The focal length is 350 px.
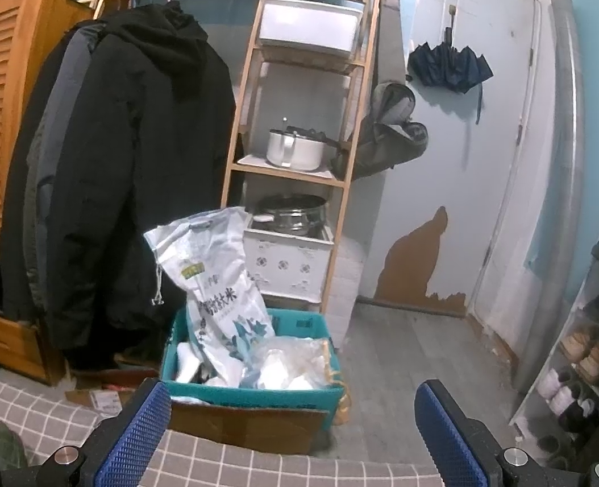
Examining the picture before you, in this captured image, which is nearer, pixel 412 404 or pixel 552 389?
pixel 552 389

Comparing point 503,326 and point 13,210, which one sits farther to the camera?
point 503,326

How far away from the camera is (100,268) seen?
666 mm

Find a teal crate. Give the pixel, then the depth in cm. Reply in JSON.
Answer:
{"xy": [253, 379], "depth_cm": 63.2}

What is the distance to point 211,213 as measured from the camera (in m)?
0.676

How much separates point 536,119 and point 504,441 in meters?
1.494

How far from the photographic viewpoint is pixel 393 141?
0.835 m

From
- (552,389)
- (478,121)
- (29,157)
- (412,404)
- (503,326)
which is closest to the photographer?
(29,157)

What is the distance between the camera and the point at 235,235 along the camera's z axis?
0.733m

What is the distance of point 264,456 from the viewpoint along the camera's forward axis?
1.350ft

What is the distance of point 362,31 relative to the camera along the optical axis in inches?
32.17

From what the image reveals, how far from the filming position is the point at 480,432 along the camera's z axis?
0.074 metres

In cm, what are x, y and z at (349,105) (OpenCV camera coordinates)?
(15.3, -42.8, 101.8)

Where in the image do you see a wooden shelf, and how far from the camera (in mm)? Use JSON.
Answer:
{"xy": [288, 173], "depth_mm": 833}

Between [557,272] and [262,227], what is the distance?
47.39 inches

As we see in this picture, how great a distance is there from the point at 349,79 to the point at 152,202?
2.384ft

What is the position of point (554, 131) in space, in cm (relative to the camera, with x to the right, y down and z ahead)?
(122.7, -59.2, 131.3)

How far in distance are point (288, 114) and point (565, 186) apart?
1153 mm

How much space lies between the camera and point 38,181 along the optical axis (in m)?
0.561
